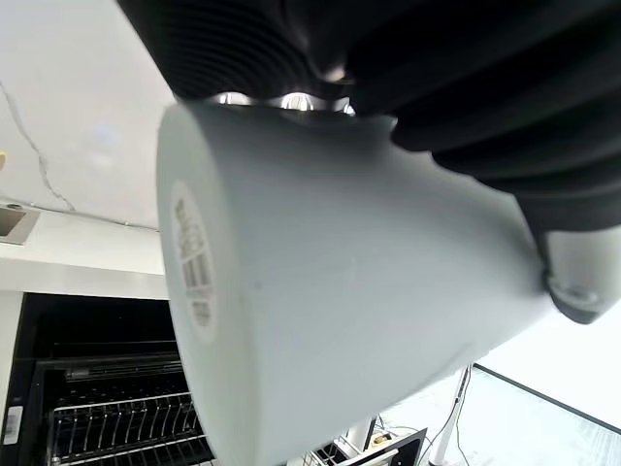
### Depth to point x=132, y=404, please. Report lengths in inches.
21.8 in

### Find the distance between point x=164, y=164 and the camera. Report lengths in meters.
0.093 m

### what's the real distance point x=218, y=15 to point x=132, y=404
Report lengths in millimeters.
668 mm

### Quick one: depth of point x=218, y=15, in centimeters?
6.2 cm

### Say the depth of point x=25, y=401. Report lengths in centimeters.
43.2 cm

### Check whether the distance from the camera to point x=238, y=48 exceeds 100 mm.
no

